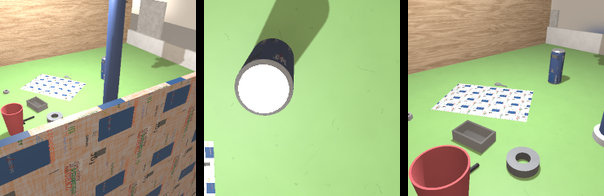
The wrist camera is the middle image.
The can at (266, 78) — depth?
34.3 cm, roughly.

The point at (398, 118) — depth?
50.0 cm, roughly.

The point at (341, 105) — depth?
49.3 cm, roughly.

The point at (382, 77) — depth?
48.3 cm, roughly.

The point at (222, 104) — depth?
49.0 cm, roughly.

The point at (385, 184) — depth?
52.8 cm, roughly.

